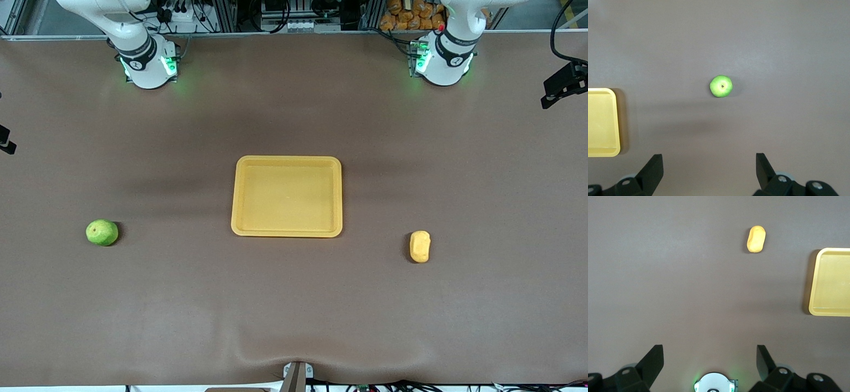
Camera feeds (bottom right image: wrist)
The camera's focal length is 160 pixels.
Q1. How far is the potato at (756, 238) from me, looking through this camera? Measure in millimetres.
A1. Around 542 millimetres.

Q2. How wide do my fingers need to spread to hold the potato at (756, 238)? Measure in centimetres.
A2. It's about 5.8 centimetres across.

